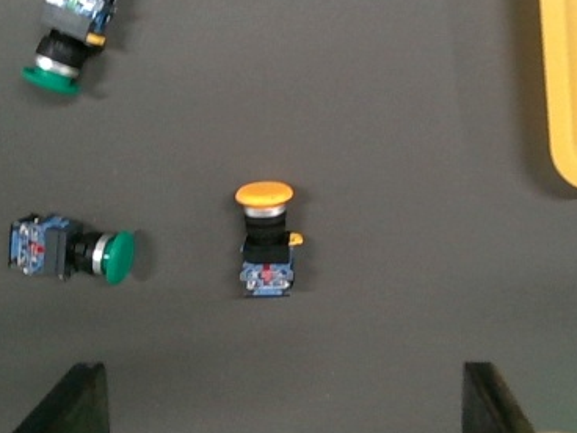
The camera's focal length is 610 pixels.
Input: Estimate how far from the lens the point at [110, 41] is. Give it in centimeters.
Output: about 41.3 centimeters
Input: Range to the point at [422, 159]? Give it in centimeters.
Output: about 42.7 centimeters
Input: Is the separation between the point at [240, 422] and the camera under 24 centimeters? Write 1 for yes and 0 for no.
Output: 0
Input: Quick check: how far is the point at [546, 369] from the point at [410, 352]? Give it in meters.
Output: about 0.108 meters
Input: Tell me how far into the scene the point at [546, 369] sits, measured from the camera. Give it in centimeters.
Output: about 47.1 centimeters
